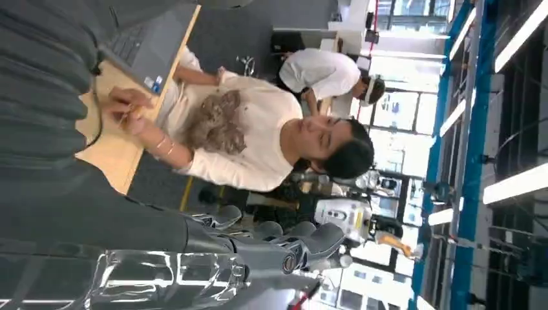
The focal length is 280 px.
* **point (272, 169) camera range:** 91.7 centimetres
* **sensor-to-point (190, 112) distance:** 95.8 centimetres
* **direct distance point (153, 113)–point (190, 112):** 28.3 centimetres
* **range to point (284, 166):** 91.0 centimetres
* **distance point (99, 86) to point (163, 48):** 18.1 centimetres
